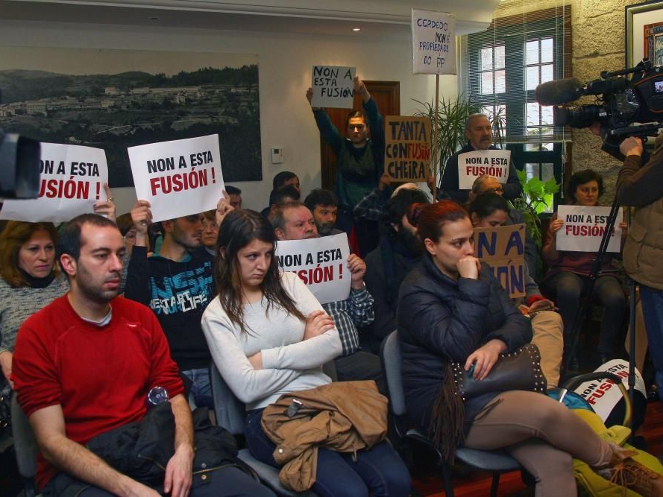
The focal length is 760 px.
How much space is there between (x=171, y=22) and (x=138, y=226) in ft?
12.7

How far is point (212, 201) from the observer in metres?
3.56

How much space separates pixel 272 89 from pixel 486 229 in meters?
3.97

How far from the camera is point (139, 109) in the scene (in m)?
6.65

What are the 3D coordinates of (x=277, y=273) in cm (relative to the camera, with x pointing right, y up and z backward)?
(-21, -9, -290)

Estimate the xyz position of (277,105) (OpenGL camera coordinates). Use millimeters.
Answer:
(-521, 1389, -7330)

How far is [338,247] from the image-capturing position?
3510mm

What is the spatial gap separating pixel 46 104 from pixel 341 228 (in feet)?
8.79

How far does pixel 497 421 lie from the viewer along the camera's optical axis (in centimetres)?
267

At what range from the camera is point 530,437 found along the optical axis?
8.87ft

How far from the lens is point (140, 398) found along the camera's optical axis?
2.52 m

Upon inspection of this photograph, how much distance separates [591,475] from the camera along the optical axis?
2.90 m

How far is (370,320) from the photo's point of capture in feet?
12.0

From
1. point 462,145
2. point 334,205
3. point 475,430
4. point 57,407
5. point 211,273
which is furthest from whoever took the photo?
point 462,145

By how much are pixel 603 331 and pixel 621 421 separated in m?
1.70

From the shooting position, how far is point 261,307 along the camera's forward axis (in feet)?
9.18

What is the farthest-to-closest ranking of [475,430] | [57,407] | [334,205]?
1. [334,205]
2. [475,430]
3. [57,407]

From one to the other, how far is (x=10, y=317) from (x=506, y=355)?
6.66ft

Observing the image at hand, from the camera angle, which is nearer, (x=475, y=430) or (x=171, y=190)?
(x=475, y=430)

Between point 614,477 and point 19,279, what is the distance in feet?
8.33

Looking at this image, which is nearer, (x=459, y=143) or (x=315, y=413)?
(x=315, y=413)

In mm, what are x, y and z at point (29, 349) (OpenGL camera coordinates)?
(-915, -305, -2293)
